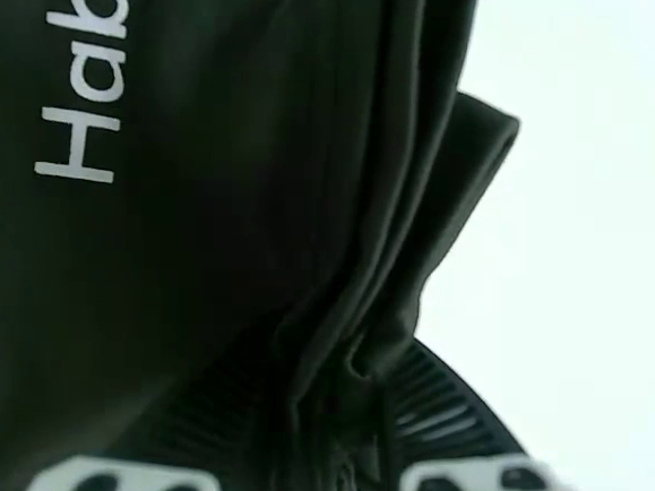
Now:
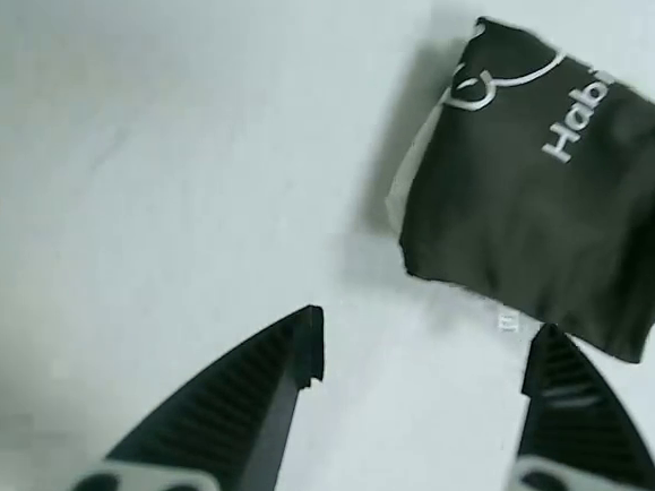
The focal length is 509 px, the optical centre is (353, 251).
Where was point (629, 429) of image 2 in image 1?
on the gripper
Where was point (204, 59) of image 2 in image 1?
out of view
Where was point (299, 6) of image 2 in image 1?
out of view
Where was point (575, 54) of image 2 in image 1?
out of view
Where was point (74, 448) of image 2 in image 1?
out of view
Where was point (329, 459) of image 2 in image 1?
out of view
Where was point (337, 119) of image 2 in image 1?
out of view
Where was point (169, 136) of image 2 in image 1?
out of view
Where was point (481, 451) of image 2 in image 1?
out of view
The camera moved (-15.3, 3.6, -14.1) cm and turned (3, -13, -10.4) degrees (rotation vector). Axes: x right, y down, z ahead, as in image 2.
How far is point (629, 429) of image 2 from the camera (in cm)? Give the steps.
Match in image 1: it moves with the camera, so can't triangulate
Estimated depth: about 8.9 cm
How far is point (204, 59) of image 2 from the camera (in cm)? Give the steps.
Match in image 1: out of view, so can't triangulate
Estimated depth: about 28.4 cm
